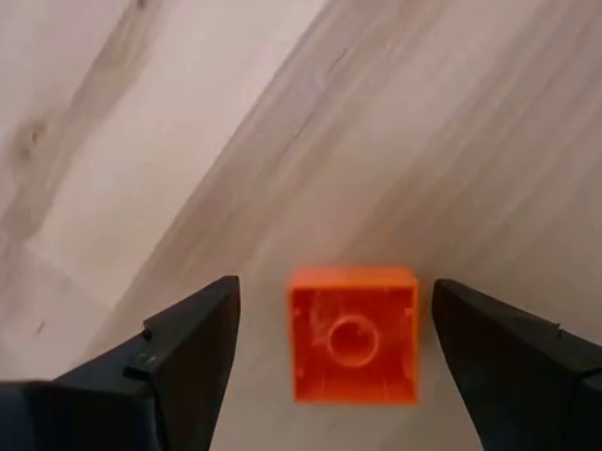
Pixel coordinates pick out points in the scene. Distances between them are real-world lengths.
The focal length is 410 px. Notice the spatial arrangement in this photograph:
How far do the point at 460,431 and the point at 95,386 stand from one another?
0.119m

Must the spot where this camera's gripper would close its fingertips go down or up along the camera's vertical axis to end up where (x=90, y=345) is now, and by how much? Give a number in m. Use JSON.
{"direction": "down", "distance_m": 0.021}

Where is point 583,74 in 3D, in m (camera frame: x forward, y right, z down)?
(0.111, 0.078, -0.041)

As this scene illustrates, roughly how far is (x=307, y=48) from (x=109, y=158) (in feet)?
0.231

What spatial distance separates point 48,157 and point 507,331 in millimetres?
139

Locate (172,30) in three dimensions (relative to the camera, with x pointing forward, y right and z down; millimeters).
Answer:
(121, -38, -58)

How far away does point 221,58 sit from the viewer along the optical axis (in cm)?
12.1

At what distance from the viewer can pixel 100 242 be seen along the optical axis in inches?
5.22

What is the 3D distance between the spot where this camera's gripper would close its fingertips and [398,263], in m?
0.026

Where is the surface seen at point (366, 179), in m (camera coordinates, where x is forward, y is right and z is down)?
(0.121, 0.020, -0.014)

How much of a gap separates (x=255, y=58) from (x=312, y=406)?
0.111 meters

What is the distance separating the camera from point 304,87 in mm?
119

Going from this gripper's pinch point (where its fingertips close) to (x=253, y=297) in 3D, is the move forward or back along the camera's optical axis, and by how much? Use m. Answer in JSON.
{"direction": "forward", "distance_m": 0.020}

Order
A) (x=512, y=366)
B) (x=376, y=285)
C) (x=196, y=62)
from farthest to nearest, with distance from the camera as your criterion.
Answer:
(x=196, y=62)
(x=376, y=285)
(x=512, y=366)

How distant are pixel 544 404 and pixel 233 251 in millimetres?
90

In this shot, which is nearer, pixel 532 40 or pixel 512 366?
pixel 512 366

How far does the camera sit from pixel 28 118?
0.424ft

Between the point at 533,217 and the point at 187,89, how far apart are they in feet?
0.358

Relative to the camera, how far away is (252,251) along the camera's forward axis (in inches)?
5.03

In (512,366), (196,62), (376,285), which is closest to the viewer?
(512,366)

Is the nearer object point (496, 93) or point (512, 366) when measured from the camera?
point (512, 366)

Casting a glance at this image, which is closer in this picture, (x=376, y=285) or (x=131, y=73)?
(x=376, y=285)

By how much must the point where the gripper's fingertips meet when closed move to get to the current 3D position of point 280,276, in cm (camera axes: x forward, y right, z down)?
(1.9, -1.6, -0.4)

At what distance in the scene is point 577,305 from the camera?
0.120 meters

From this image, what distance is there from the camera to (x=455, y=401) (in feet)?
0.419

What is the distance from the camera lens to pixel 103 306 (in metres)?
0.136

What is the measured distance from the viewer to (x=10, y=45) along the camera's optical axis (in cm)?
12.7
